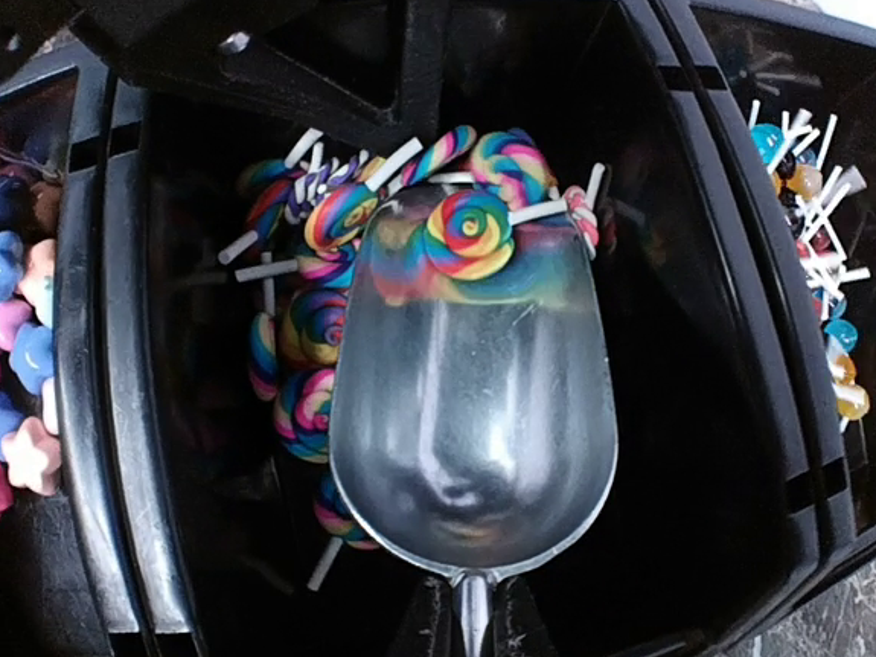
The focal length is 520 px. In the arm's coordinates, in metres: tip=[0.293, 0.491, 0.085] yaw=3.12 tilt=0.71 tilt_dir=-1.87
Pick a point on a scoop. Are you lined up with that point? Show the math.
Scoop: pixel (474, 441)
Spot straight below the gripper: (470, 599)
Offset right in the image ≈ 0.002 m
Offset up in the image ≈ 0.032 m
Image right, in the arm's axes = (cos(yaw), sin(yaw)) = (cos(3.12), sin(3.12)) = (-1.000, 0.022)
Image up, in the arm's axes = (-sin(yaw), cos(yaw)) = (-0.022, -1.000)
Move = offset right * image right + offset up * image up = 0.002 * (-1.000, 0.022) + 0.032 * (-0.022, -1.000) = (-0.003, -0.032) m
Goal = tip + move = (0.293, 0.491) + (-0.003, -0.032) = (0.290, 0.459) m
Length of the move = sqrt((-0.003)^2 + (-0.032)^2) = 0.032 m
Lined up (within 0.02 m)? 0.032 >= 0.02, so no
